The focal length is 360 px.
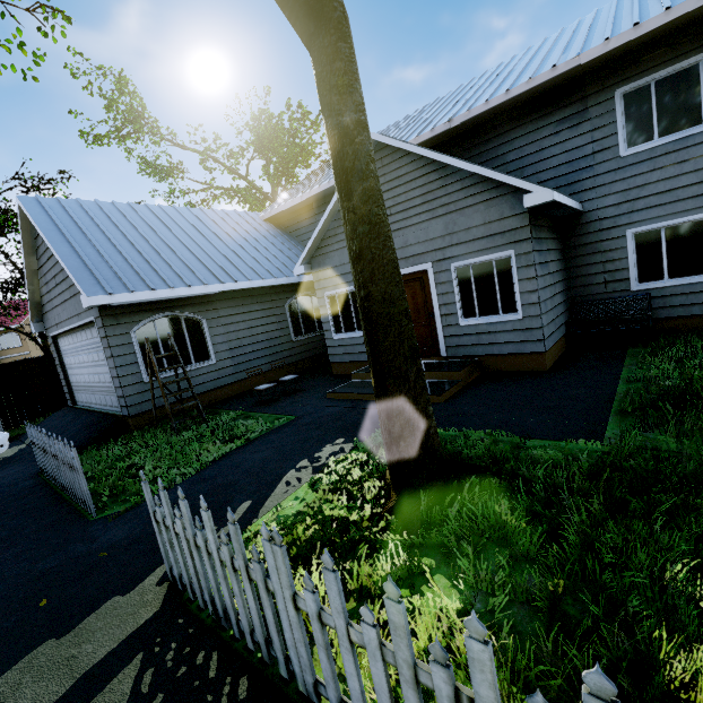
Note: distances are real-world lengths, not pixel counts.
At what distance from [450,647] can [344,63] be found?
4668mm

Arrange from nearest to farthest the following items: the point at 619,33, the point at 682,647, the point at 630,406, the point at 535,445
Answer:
the point at 682,647 → the point at 535,445 → the point at 630,406 → the point at 619,33

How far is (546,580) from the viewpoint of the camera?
248 cm

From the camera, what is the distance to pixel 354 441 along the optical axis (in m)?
5.76

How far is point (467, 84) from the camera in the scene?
525 inches

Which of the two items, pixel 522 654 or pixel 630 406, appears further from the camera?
pixel 630 406

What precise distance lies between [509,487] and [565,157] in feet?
28.4

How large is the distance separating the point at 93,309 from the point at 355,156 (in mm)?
8294

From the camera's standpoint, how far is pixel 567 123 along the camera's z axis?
28.1ft

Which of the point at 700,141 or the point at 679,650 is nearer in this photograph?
the point at 679,650

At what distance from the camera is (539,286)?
23.4 feet

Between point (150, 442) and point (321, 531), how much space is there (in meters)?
5.53

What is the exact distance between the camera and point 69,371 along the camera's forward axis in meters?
12.2

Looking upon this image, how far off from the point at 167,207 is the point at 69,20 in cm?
580

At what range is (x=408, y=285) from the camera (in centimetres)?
893

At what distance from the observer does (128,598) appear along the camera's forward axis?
338cm

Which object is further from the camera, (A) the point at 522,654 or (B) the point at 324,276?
(B) the point at 324,276

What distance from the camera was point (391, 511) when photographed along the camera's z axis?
11.7 ft

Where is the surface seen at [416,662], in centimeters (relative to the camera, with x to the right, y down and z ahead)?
(28, 134, 156)

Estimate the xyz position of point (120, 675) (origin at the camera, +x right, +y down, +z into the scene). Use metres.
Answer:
(-1.66, 2.33, 2.61)

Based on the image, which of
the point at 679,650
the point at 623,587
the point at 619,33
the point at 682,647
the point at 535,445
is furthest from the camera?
the point at 619,33

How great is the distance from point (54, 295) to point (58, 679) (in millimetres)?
11186

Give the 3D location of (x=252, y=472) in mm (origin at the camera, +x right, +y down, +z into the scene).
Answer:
(-1470, 1806, 5389)
